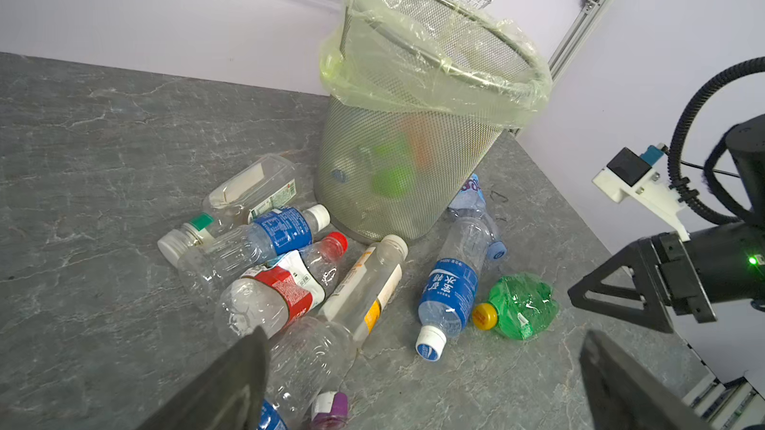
Euclidean distance the yellow cap at column 485, row 316 to the blue-labelled bottle at column 446, row 302 = 6.5 cm
longest side of the blue-labelled bottle at column 446, row 302 = 20.8 cm
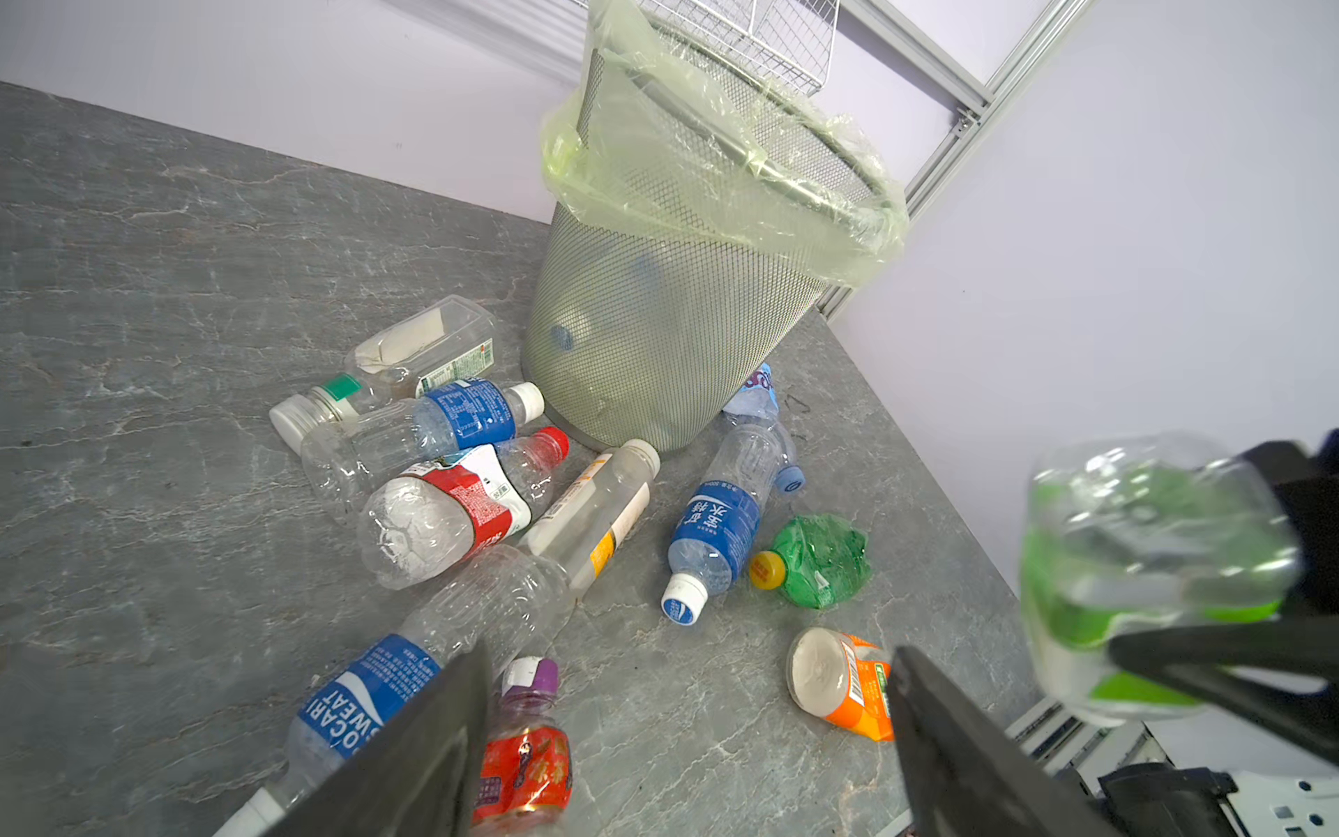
Euclidean distance the blue-labelled bottle at column 718, row 527 to the yellow cap at column 764, row 568 = 6.1 cm
